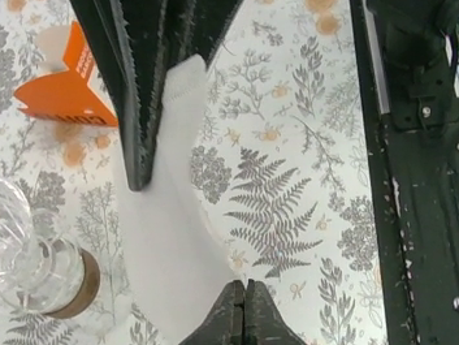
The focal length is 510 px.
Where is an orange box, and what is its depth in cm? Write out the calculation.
Position in the image: (65, 94)
Edges: (37, 35), (72, 122)
Apparent span = sqrt((72 - 37)^2 + (122 - 35)^2) = 94 px
Real span: about 10.5 cm
Depth = focal length * real span / apparent span = 510 * 10.5 / 94 = 57.0 cm
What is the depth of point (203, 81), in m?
0.144
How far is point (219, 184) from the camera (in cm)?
58.0
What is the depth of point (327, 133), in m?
0.576
